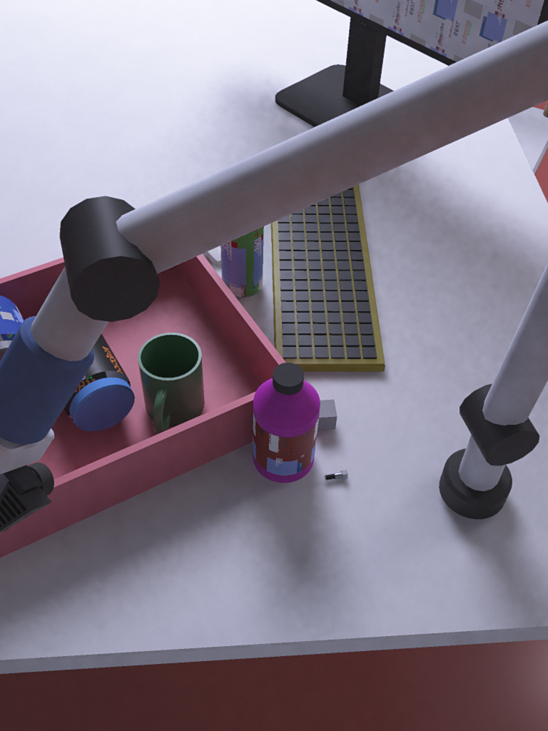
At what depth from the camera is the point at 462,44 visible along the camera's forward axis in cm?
109.6

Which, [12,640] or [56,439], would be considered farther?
[56,439]

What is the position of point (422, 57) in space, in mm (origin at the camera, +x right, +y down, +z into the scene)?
(265, -552, 1440)

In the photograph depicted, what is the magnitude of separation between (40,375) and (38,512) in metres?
0.294

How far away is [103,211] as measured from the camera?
0.493 m

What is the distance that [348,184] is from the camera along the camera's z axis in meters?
0.479

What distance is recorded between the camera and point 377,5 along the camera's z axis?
116.7cm

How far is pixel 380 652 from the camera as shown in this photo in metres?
1.518

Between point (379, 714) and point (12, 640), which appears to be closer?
point (12, 640)

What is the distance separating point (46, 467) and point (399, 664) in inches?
40.87

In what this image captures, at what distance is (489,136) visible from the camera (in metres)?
1.283

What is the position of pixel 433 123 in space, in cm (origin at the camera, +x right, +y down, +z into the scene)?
(9.1, -13.8, 46.0)

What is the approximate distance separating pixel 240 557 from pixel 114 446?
19.1 cm

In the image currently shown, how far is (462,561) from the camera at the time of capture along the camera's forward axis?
31.46 inches

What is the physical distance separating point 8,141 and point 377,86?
588 mm

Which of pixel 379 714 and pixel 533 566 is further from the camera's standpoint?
pixel 379 714

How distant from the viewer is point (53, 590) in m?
0.769
